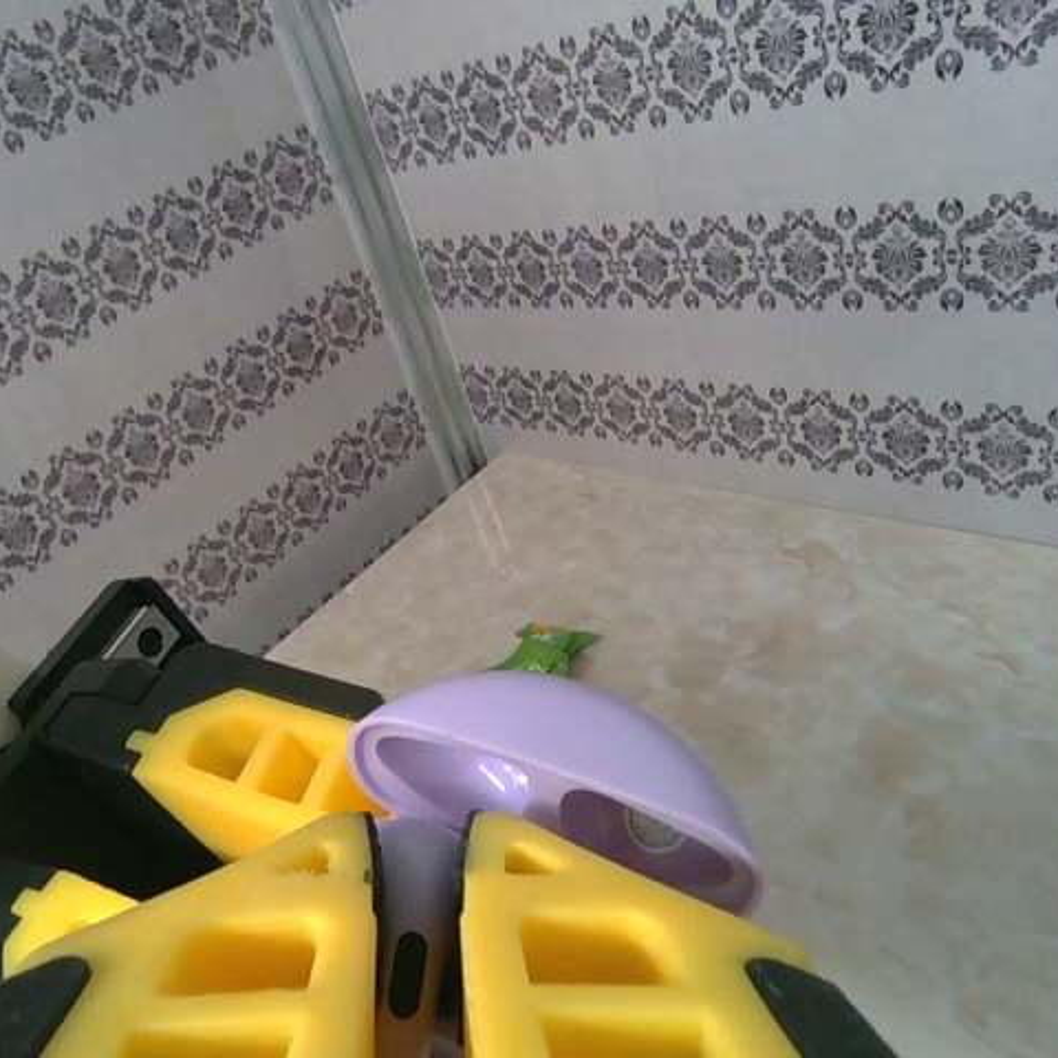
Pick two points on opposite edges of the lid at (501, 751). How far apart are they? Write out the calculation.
Real span ~ 4.1 cm
Edge pixels: (372, 714), (741, 821)
Span in pixels = sqrt((741 - 372)**2 + (821 - 714)**2) = 384 px
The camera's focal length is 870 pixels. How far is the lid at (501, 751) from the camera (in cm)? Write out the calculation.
Distance from the camera = focal length * real span / span in pixels = 870 * 4.1 / 384 = 9.3 cm
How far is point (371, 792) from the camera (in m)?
0.11
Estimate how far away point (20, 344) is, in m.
0.64
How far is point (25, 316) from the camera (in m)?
0.64
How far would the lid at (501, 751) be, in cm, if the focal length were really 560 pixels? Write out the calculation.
Distance from the camera = focal length * real span / span in pixels = 560 * 4.1 / 384 = 6.0 cm
